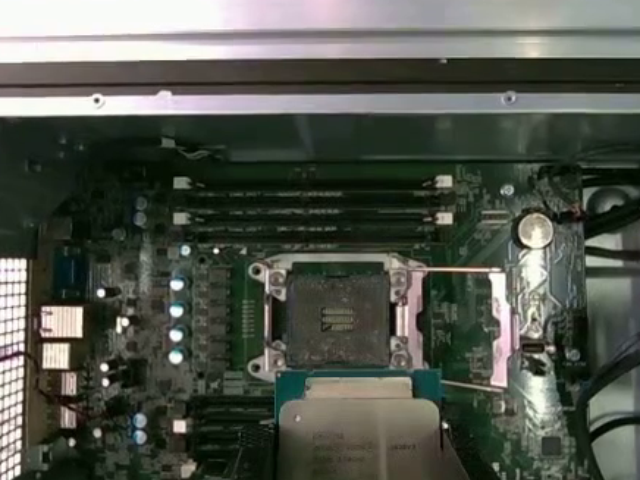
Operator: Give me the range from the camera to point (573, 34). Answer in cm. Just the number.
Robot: 35.3
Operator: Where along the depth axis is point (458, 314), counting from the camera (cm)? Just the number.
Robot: 33.6
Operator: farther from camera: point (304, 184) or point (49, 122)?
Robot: point (304, 184)
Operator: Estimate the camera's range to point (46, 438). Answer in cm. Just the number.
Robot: 32.2
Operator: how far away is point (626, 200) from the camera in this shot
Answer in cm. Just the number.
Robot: 35.1
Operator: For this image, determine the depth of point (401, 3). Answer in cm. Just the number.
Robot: 36.0
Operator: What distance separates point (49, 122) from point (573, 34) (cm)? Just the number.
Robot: 30.4
